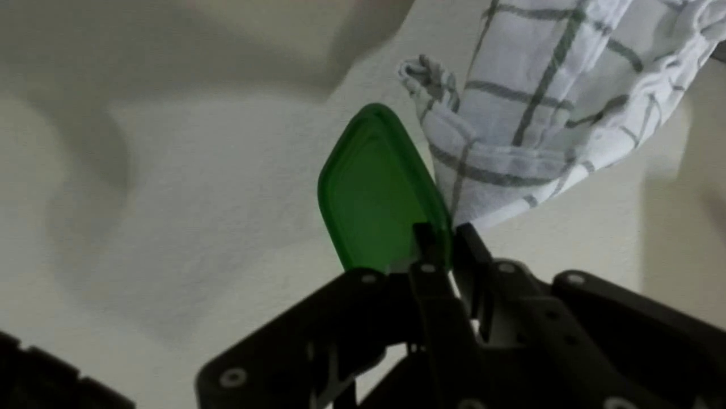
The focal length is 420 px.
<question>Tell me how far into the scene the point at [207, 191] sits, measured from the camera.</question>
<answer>38.9 cm</answer>
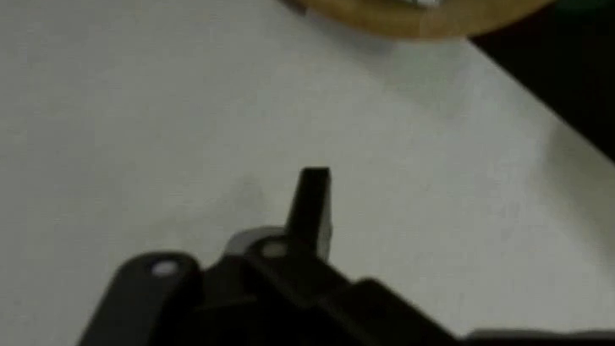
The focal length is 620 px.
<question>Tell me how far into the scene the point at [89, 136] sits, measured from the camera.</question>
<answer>40.6 cm</answer>
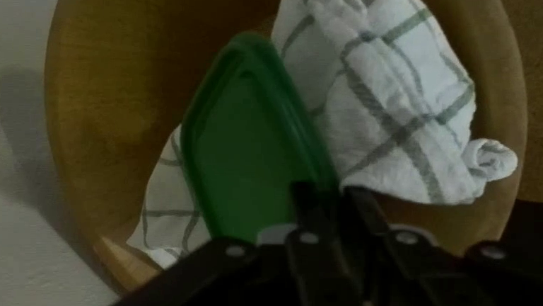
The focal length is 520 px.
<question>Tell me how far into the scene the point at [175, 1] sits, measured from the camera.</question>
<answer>34.8 cm</answer>
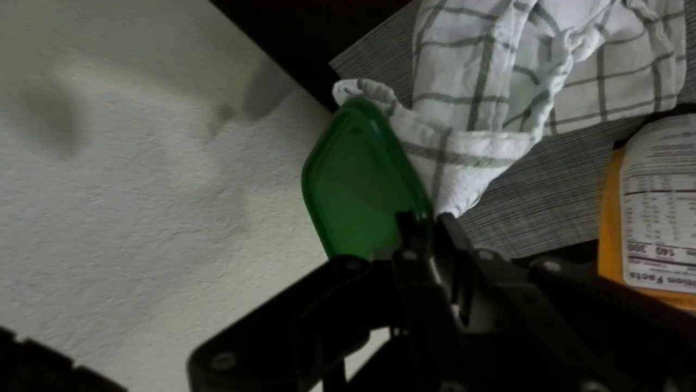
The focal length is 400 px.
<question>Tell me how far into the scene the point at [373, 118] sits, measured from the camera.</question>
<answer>17.8 cm</answer>
